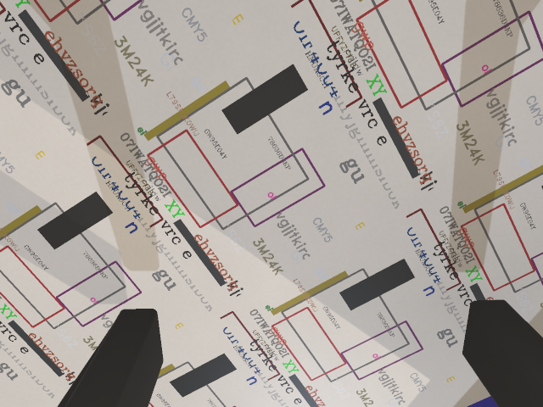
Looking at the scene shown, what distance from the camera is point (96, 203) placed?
0.10 metres

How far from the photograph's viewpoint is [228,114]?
0.296 ft

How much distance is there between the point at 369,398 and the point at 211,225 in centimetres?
6.7

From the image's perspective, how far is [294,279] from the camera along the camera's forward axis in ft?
0.34

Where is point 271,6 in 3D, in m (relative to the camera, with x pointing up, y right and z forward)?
(0.040, 0.000, 0.083)

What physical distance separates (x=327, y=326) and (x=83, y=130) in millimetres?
77

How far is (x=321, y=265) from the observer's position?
4.01 inches

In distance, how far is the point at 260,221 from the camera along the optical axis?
9.8 centimetres

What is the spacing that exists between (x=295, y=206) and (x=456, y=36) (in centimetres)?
5.0

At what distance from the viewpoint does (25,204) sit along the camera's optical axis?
0.317 ft

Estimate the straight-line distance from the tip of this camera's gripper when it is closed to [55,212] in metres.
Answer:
0.07

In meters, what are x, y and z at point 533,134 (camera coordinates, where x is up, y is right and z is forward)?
(0.016, 0.059, 0.092)

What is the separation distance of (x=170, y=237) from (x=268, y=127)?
0.118 ft

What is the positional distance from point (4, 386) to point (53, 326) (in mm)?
26

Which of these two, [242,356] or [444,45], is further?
[242,356]

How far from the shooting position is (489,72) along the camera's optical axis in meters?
0.09

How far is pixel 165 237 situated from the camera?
9.9cm

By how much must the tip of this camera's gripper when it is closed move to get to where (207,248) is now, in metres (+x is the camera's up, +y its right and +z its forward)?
(0.019, -0.026, 0.005)

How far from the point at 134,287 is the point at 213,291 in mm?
20

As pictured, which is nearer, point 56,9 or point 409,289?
point 56,9

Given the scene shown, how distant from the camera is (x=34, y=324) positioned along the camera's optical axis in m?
0.11

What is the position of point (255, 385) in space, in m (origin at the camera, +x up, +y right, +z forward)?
(-0.051, -0.004, 0.114)

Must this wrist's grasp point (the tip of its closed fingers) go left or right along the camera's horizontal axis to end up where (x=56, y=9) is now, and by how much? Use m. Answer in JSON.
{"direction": "left", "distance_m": 0.054}
